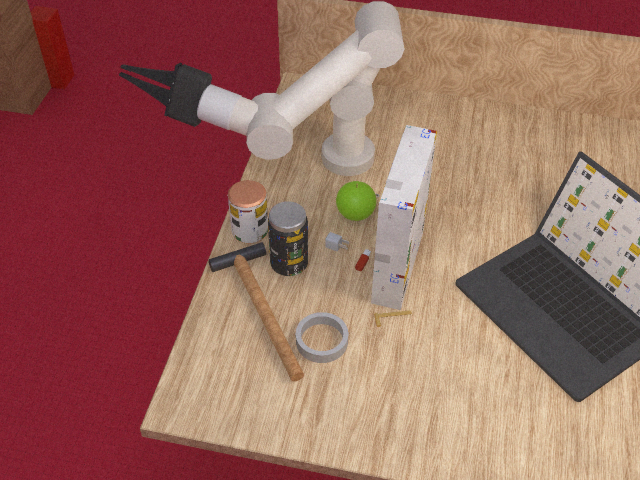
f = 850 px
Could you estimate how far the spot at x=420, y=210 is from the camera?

1.53 m

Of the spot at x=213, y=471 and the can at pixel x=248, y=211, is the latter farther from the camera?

nope

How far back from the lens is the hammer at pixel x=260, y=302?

1.56 m

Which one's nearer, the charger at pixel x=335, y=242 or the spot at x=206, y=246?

the charger at pixel x=335, y=242

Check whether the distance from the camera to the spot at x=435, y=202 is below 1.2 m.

nope

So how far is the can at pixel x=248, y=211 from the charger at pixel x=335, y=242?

0.18 m

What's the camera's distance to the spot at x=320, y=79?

1.60 m

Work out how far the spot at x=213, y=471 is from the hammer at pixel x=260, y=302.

0.69 m

